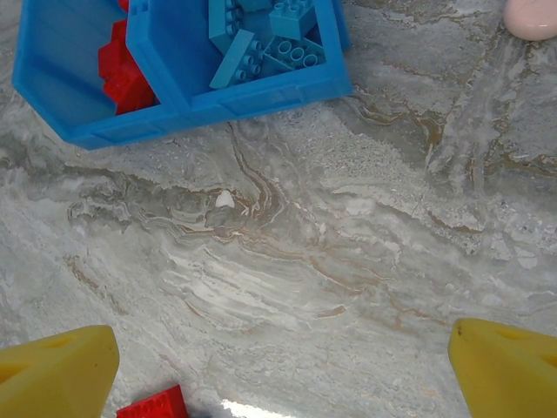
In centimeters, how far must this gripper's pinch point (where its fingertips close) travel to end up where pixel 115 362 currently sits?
4.7

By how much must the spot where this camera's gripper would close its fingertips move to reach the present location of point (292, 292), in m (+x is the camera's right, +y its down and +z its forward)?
(0.011, 0.037, 0.206)

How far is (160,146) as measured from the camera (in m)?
0.386

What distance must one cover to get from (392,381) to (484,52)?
0.274m

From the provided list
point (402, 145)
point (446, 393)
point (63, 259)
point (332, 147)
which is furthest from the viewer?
point (63, 259)

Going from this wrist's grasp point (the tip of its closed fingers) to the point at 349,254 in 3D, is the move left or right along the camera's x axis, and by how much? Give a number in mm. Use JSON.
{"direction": "right", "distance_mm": 58}

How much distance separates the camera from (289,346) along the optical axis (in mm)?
292

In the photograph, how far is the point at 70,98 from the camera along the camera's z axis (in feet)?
1.200

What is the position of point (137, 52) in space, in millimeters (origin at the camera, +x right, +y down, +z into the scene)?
(-114, -126, 271)

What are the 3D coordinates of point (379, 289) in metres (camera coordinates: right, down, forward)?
(0.080, 0.065, 0.274)

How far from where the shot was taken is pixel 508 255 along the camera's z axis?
0.805 ft

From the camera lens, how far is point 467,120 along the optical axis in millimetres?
272

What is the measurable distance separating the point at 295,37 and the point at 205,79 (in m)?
0.097

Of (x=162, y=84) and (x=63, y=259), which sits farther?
(x=63, y=259)

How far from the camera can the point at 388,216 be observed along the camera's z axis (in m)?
0.281

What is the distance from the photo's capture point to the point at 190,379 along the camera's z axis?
32.1cm

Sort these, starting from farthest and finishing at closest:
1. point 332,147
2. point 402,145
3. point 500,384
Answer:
1. point 332,147
2. point 402,145
3. point 500,384

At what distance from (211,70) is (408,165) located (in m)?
0.219

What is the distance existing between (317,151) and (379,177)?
6.1 cm

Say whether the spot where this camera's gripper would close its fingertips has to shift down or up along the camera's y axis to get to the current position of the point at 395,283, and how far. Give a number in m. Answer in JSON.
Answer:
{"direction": "down", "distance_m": 0.024}

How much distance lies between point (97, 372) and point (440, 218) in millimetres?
253

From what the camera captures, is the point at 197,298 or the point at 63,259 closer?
the point at 197,298

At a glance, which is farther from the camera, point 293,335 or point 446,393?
point 293,335

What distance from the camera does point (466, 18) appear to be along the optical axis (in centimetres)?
28.6

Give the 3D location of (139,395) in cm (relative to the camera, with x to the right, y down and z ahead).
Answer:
(-14.1, 18.7, 33.8)

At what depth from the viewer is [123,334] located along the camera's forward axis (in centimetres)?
35.9

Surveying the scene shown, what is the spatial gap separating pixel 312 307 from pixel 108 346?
8.65 inches
